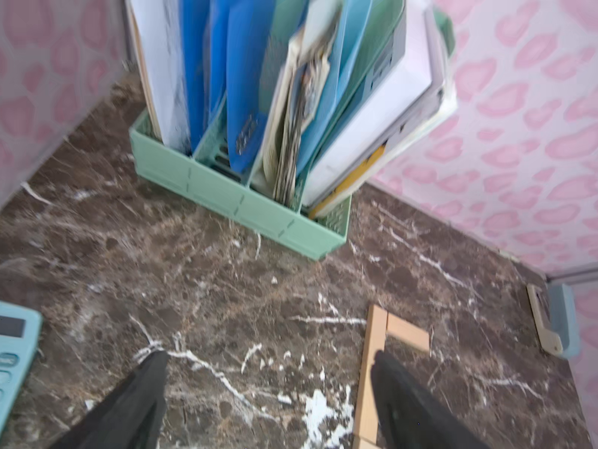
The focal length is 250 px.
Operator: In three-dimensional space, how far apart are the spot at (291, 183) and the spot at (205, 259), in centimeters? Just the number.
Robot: 16.3
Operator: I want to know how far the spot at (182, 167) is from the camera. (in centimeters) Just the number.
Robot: 31.7
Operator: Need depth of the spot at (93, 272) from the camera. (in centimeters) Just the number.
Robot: 28.6
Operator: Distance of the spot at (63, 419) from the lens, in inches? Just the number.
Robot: 9.1
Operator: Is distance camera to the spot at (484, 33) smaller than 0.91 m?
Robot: yes
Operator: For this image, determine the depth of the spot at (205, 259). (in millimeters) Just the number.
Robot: 357
